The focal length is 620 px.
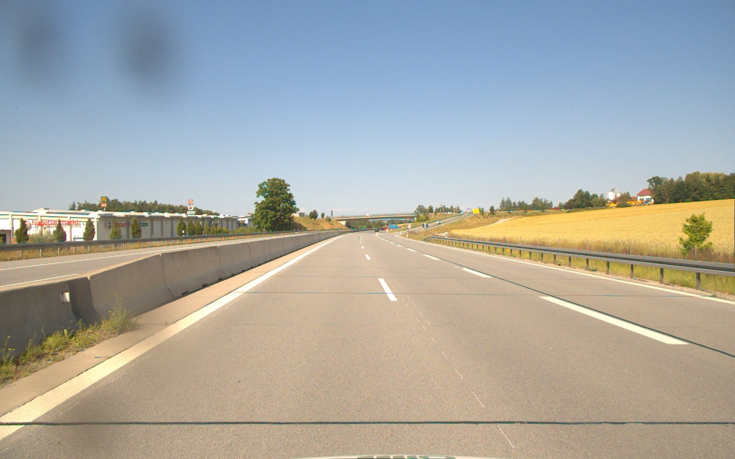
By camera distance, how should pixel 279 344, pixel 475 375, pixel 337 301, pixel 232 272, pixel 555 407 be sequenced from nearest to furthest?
pixel 555 407 < pixel 475 375 < pixel 279 344 < pixel 337 301 < pixel 232 272

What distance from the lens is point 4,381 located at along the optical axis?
6123 millimetres

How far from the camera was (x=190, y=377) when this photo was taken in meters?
6.42

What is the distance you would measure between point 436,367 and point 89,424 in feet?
11.8

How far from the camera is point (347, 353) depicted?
7.70m

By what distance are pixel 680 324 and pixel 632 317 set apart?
92 cm

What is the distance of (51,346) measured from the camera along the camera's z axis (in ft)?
25.0

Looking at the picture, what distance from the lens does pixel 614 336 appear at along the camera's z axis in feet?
29.7

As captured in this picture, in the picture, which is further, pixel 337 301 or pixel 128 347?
pixel 337 301

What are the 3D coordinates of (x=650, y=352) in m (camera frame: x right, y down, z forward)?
(3.53, 1.55, 7.90)

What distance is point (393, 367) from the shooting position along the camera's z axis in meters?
6.88

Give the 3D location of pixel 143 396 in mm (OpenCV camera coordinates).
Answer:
(-2106, 1486, 5650)

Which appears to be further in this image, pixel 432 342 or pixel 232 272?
pixel 232 272

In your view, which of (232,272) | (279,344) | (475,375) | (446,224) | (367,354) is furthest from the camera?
(446,224)

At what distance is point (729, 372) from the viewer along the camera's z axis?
6834mm

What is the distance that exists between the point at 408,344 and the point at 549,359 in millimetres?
1888

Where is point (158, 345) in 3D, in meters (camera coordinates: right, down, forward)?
(-2.81, 1.49, 8.08)

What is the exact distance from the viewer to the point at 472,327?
9694 mm

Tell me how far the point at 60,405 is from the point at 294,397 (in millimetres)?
2006

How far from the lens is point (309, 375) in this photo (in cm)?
647

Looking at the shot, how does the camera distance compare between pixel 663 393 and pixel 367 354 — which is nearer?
pixel 663 393

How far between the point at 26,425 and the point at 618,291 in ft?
46.6

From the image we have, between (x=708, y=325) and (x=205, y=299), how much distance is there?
9.80 metres
